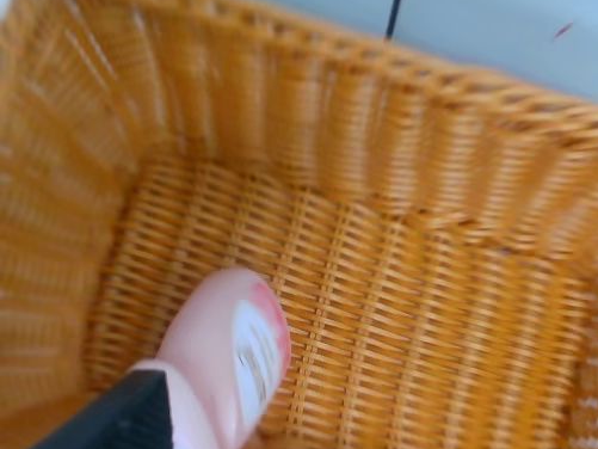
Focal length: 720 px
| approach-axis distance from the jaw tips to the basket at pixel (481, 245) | 24 centimeters |
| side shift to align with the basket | 5 centimeters right |
